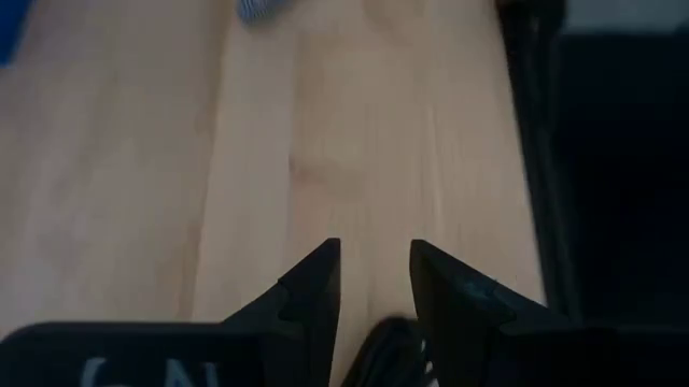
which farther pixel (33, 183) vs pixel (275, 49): pixel (275, 49)
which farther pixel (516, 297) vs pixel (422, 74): pixel (422, 74)
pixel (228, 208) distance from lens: 0.210 m
